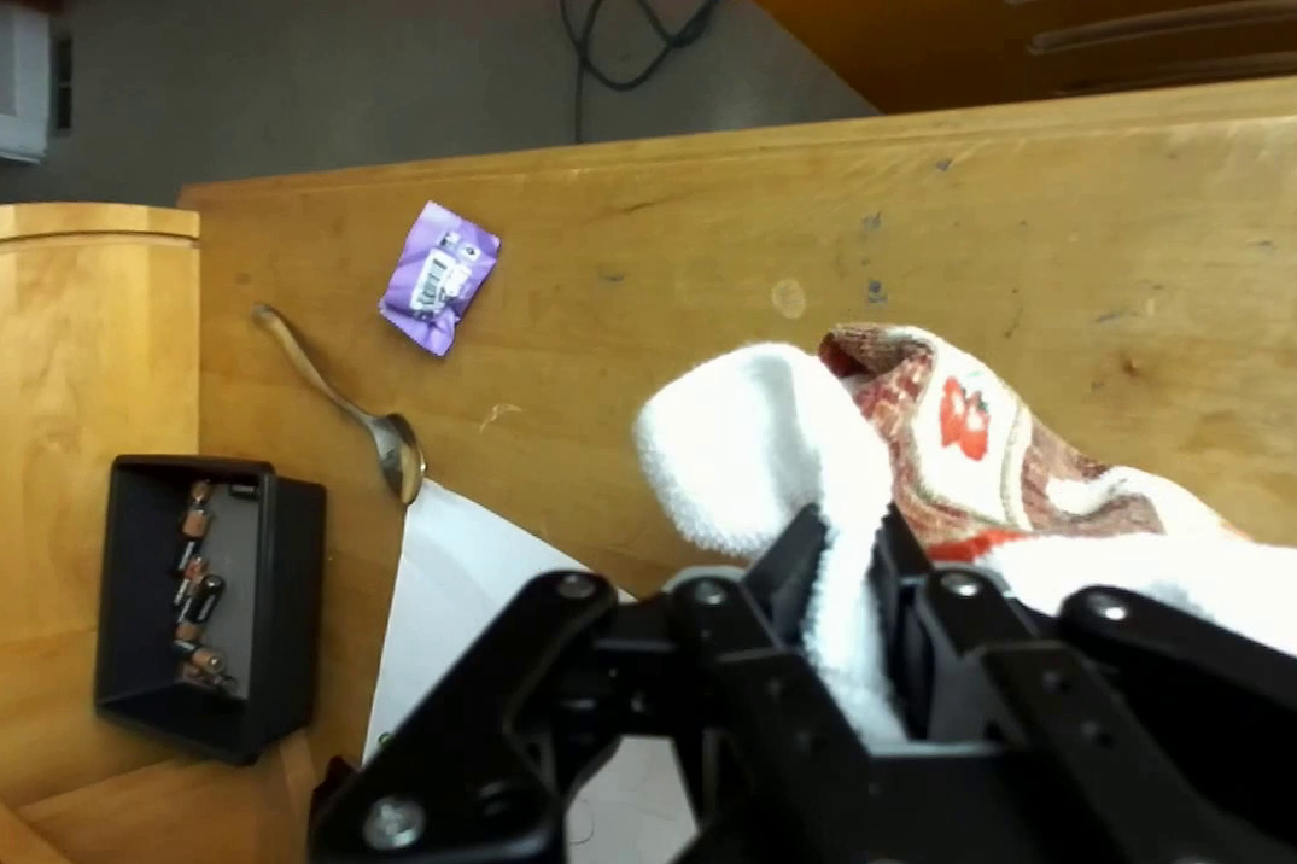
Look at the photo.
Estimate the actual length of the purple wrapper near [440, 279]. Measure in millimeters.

70

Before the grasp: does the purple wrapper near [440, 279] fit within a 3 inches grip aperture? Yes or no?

Yes

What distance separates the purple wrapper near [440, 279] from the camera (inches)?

17.7

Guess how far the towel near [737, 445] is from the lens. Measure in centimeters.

16.8

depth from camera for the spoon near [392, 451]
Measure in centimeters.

48.9

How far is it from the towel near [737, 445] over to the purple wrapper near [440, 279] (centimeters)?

32.2

